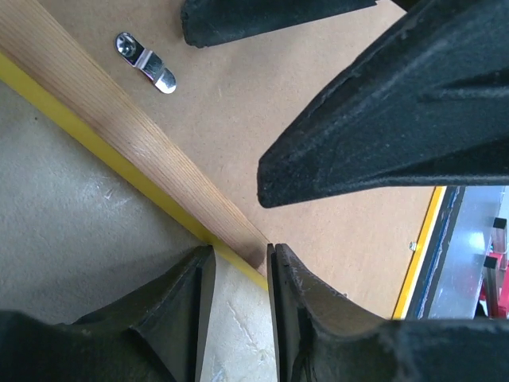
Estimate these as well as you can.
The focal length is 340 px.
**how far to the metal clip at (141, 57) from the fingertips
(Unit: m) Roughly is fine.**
Around 0.08m to the metal clip at (141, 57).

